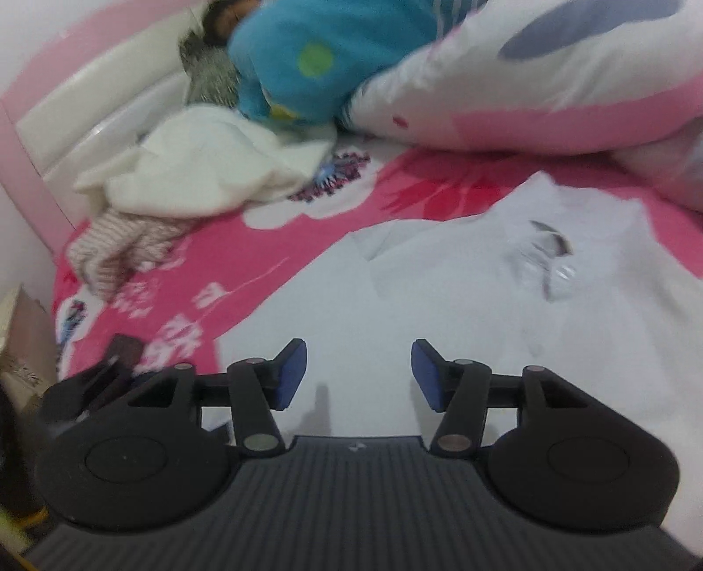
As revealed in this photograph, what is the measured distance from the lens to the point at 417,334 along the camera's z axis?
220 millimetres

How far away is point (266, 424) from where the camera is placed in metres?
0.065

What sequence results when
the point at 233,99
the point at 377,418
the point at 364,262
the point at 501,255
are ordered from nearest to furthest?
the point at 377,418
the point at 501,255
the point at 364,262
the point at 233,99

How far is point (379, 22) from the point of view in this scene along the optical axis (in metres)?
0.331

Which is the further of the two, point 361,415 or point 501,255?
point 501,255

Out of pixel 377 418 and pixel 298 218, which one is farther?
pixel 298 218

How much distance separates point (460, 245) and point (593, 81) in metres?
0.199

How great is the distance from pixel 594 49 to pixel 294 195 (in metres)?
0.396

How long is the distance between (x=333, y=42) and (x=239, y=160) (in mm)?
216

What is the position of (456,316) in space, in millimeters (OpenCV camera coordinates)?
(69, 30, 220)

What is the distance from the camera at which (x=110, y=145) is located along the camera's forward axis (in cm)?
68.7

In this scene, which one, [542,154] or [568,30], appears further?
[542,154]

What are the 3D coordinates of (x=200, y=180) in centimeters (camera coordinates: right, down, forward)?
(-23.6, -13.8, 43.8)

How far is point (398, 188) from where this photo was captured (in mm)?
374

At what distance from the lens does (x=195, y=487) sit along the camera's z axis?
0.043 m

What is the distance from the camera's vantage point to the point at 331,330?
0.241 meters

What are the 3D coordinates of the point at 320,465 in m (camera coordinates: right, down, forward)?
(-0.007, 0.035, 0.052)

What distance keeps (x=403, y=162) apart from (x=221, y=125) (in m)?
0.317

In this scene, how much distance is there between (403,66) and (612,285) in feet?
0.921

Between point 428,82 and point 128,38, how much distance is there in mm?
971

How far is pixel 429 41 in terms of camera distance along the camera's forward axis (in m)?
0.351

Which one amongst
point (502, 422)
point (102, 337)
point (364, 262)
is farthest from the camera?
point (102, 337)

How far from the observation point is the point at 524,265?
23.0 centimetres
